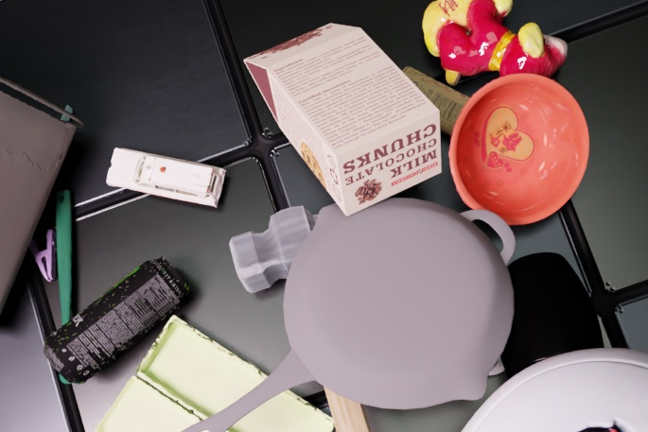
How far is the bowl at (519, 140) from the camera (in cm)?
77.5
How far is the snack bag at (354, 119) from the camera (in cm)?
77.9
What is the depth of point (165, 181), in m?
0.80
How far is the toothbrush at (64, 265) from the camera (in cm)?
83.3
